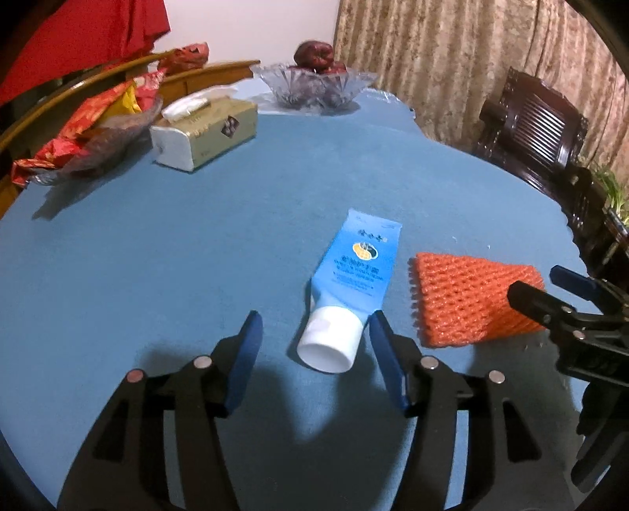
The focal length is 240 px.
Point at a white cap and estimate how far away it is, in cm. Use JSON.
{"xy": [330, 337], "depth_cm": 10.7}
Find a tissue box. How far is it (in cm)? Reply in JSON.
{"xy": [186, 142], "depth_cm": 20.7}
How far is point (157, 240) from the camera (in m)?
0.169
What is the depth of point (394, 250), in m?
0.164
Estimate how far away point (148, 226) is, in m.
0.178
